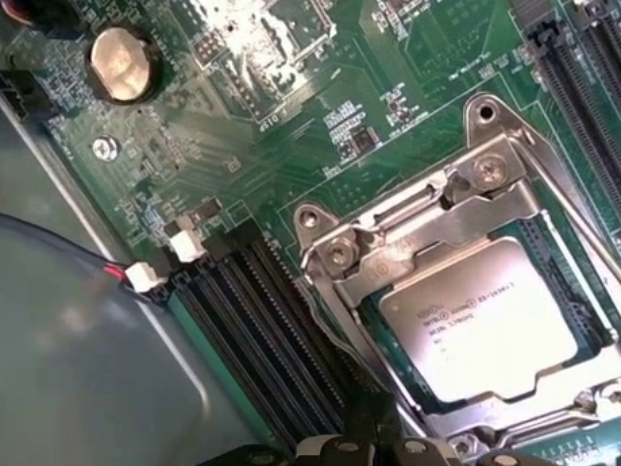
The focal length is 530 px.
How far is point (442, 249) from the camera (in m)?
0.142
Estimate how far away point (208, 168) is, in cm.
16.2
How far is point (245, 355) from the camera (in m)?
0.177
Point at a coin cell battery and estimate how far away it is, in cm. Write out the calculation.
Location: (122, 65)
Endpoints: (107, 28), (142, 99)
Size in the image = √((142 - 107)² + (99 - 28)²) = 79 px
True size ≈ 2.2 cm
Depth = focal length · true size / size in the image = 530 · 2.2 / 79 = 14.8 cm
